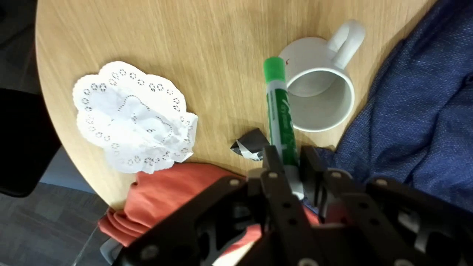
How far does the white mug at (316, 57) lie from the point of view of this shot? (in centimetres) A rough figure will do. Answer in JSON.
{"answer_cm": 31}
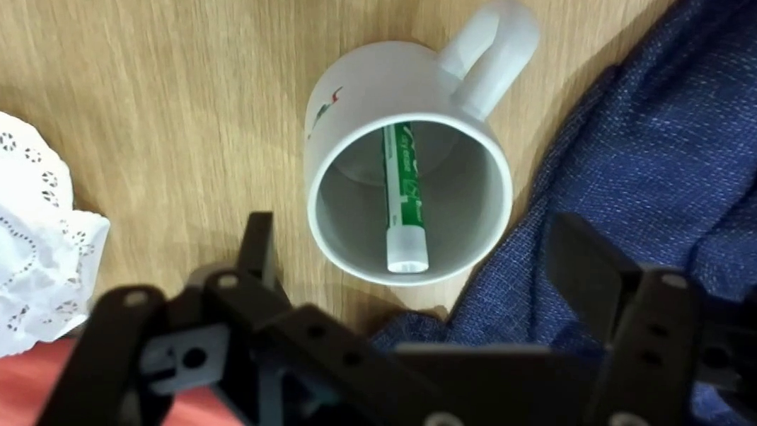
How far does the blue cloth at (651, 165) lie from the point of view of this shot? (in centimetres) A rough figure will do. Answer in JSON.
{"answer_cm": 30}
